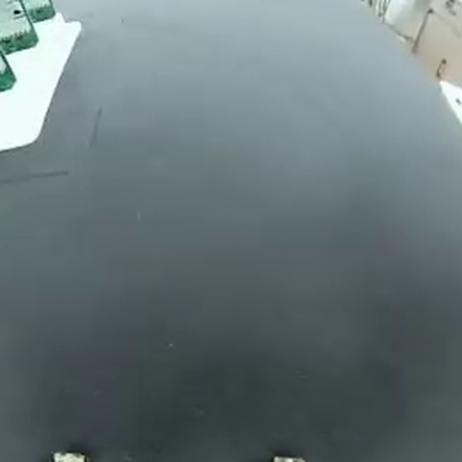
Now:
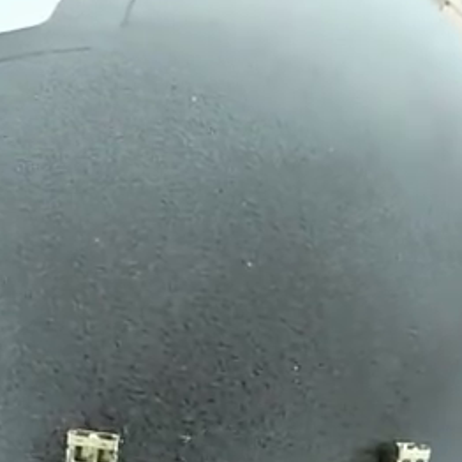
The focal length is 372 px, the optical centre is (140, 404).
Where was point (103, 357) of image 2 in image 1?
[76, 409]
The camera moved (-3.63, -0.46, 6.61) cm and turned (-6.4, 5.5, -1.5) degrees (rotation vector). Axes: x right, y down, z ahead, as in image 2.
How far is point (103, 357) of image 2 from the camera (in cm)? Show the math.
In image 1: (76, 409)
Lens distortion: small
Corrected for the turn = (76, 409) rotated by (6.4, -5.5, 1.5) degrees = (38, 365)
Disparity in x = 38 - 103 = -65 px
Pixels from centre = 38 - 140 = -102 px
Depth = (focal length × move right - pixels from centre × move ahead) / disparity = (372 × (-3.63) - (-102) × 6.61) / (-65) = (-1350.36 - (-674.22)) / (-65) = -676.14 / (-65) = 10.4 cm
